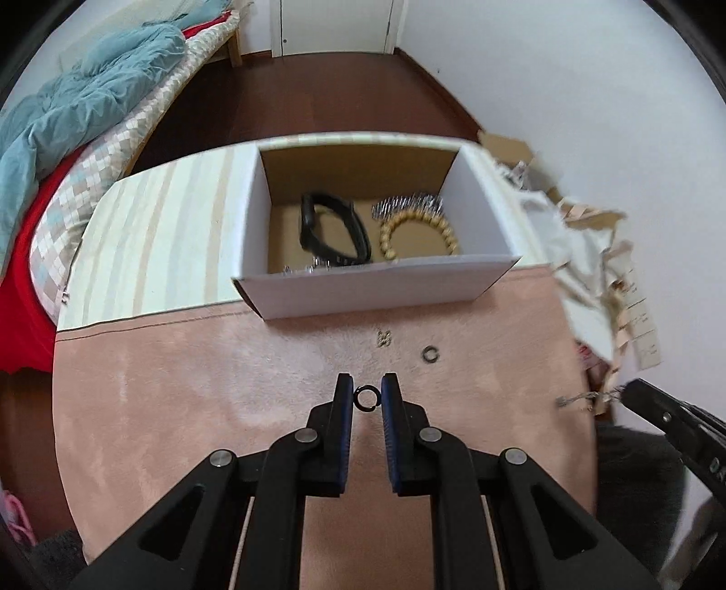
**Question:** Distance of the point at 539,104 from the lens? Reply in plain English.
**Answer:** Seen from the camera, the point at 539,104 lies at a depth of 63.4 centimetres.

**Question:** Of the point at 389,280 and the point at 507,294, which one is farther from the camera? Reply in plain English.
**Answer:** Ranking the point at 507,294 and the point at 389,280 by depth, the farther comes out as the point at 507,294.

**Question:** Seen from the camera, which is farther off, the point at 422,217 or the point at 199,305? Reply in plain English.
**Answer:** From the camera's viewpoint, the farther of the point at 422,217 and the point at 199,305 is the point at 422,217.

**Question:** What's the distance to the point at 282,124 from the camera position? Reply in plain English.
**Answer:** Looking through the camera, the point at 282,124 is about 97.1 centimetres away.

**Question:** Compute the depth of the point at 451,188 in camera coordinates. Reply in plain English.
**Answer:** The range from the camera to the point at 451,188 is 23.6 centimetres.

